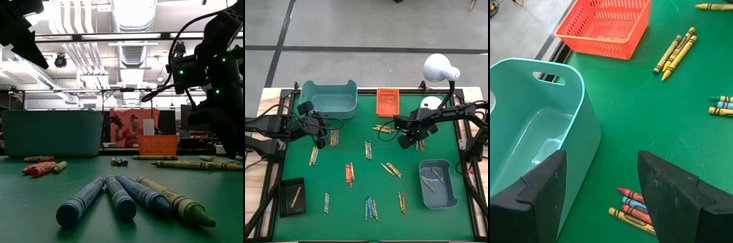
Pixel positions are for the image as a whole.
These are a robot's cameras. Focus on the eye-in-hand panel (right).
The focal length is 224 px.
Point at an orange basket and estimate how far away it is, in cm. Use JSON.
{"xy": [609, 25], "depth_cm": 44.6}
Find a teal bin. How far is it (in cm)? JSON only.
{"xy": [532, 143], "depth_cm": 38.7}
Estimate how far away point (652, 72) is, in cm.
36.3
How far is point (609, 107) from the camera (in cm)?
36.3
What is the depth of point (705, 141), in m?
0.285
